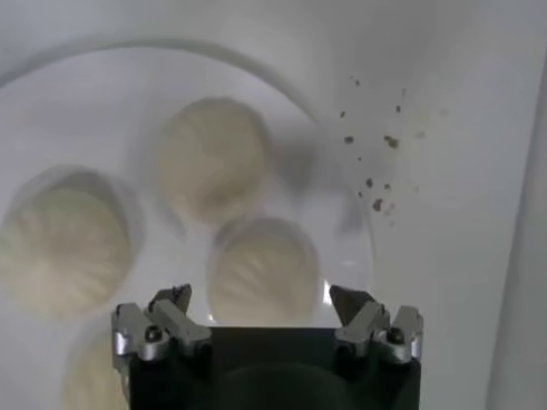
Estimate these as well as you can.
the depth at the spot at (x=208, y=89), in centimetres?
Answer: 25.3
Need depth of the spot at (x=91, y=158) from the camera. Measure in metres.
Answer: 0.239
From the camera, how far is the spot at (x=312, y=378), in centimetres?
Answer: 13.2
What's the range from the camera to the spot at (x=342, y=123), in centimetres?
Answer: 31.1
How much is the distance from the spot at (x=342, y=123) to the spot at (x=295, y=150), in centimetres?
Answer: 5.9
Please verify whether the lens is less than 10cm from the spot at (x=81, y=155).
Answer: no
